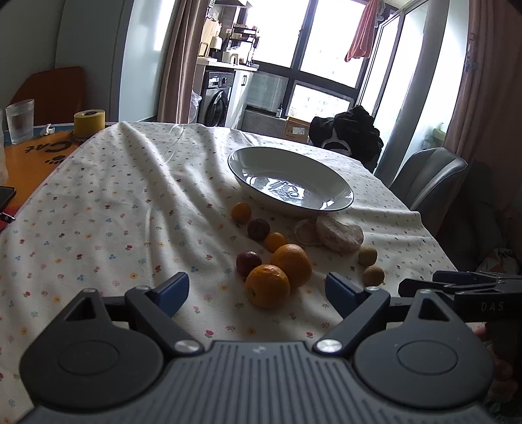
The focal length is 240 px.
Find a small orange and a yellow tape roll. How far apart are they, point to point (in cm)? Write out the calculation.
Small orange: at (274, 240), depth ≈ 26.1 cm
Yellow tape roll: at (89, 122), depth ≈ 41.0 cm
Offset across the image ≈ 45.3 cm
Depth offset = 41.0 − 26.1 = 14.9 cm
Total distance = √(offset across the image² + depth offset²) = √(45.3² + 14.9²) = 47.7 cm
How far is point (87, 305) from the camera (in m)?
0.074
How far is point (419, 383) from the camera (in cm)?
3.7
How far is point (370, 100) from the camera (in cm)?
193.9
